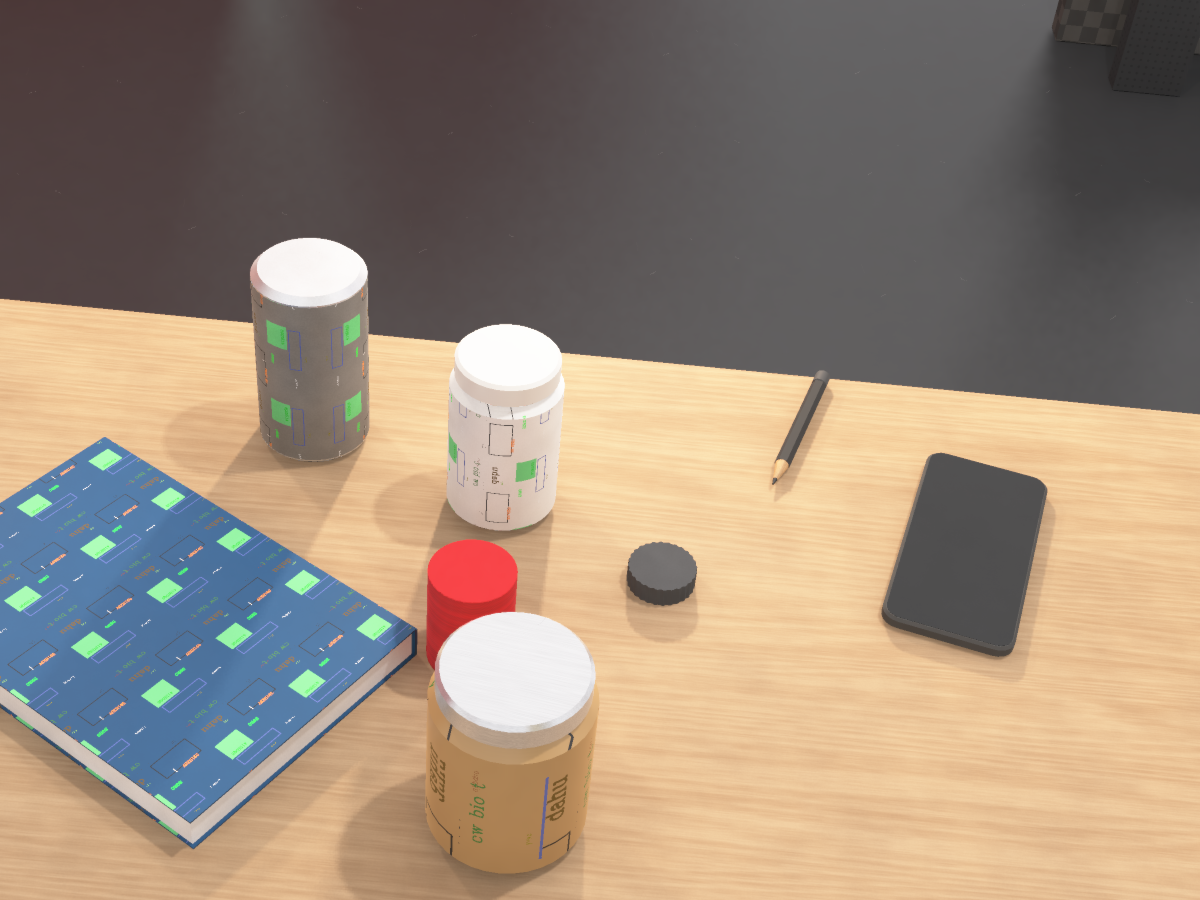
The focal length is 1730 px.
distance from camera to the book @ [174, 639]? Somewhere near 89.5 centimetres.
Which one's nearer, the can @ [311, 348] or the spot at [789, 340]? The can @ [311, 348] sits closer.
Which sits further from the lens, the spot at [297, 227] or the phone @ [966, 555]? The spot at [297, 227], it's more distant.
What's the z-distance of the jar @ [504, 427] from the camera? It's roughly 94.6 centimetres from the lens.
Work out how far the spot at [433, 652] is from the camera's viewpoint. 91.2 centimetres.
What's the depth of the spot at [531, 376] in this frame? It's roughly 94.1 centimetres from the lens.
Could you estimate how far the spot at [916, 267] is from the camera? Roughly 281.6 centimetres from the viewpoint.
